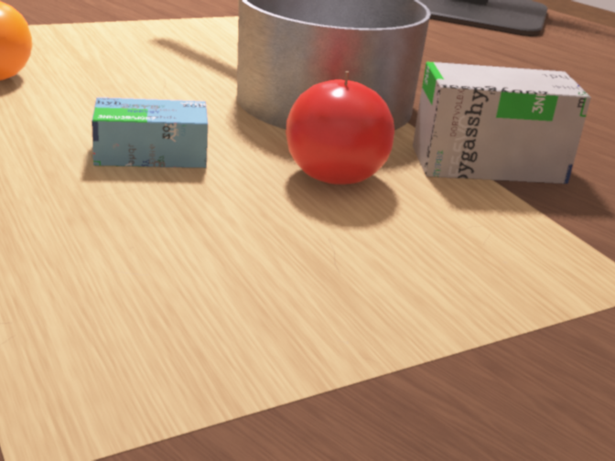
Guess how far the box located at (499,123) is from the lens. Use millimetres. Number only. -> 643
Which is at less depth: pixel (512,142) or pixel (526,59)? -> pixel (512,142)
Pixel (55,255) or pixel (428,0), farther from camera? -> pixel (428,0)
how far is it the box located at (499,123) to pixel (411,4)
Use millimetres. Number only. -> 193
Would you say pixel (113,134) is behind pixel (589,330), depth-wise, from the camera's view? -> yes
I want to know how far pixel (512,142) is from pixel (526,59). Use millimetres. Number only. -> 360
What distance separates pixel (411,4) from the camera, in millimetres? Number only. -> 778
